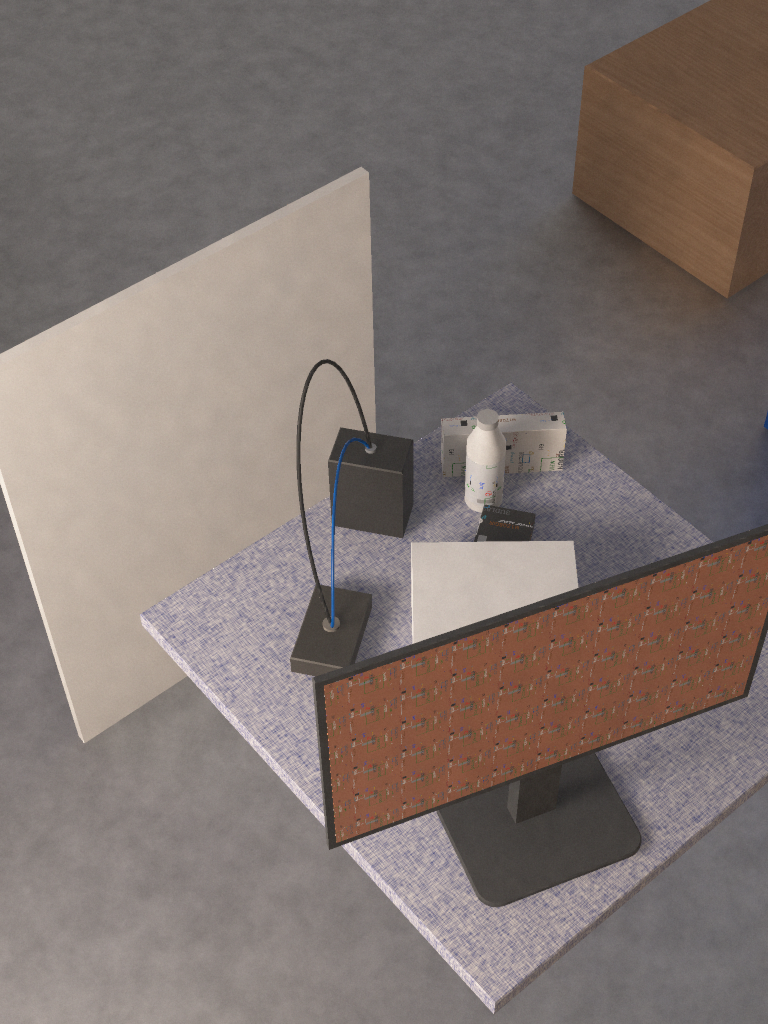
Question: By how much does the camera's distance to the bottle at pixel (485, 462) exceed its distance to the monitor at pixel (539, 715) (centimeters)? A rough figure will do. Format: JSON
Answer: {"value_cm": 45}

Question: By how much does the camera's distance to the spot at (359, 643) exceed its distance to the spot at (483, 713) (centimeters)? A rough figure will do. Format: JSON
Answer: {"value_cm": 43}

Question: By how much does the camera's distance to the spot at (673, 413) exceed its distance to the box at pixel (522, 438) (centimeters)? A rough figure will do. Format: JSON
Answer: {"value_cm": 120}

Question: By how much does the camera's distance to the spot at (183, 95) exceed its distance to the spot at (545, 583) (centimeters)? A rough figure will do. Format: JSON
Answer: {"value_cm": 220}

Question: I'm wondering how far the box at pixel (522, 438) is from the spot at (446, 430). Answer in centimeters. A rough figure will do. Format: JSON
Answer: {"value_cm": 11}

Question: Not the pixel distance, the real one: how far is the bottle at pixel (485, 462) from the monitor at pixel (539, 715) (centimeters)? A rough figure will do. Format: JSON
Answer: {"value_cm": 54}

